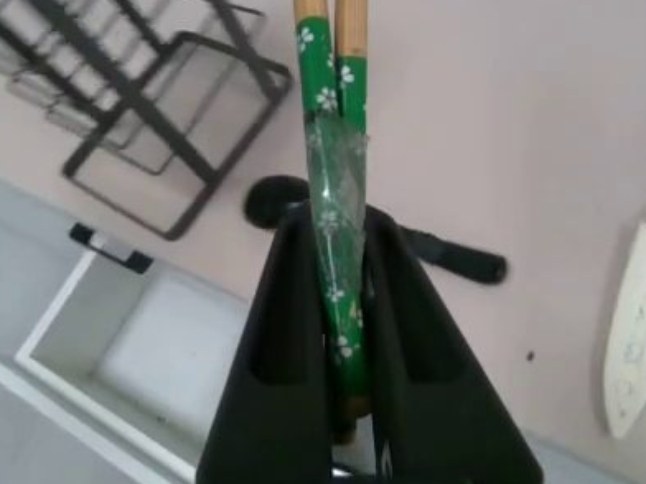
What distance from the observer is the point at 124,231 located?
343 mm

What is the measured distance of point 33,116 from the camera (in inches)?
15.78

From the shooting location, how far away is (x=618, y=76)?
1.055 feet

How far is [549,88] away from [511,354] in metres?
0.17

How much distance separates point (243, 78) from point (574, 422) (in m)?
0.29

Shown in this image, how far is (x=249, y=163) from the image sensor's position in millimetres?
344

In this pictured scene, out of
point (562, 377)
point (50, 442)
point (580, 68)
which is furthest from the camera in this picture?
point (50, 442)

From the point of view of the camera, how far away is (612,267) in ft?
0.91

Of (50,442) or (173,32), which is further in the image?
(50,442)

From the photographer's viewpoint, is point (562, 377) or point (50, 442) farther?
point (50, 442)

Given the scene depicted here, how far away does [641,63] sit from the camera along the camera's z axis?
32.3cm

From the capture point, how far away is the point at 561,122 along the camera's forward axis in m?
0.32

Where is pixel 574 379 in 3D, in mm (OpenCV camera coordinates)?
(119, 65, 260)

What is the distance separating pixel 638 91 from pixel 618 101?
0.042 feet

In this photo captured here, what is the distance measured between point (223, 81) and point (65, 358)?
1.689 ft

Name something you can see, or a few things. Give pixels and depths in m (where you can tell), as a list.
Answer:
- black spoon [274,200]: 0.321 m
- pulled-out white drawer [104,367]: 0.761 m
- dark wire rack [104,55]

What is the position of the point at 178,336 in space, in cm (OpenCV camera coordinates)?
(-20.2, 13.2, 73.9)

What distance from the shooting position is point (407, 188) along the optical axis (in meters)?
0.32
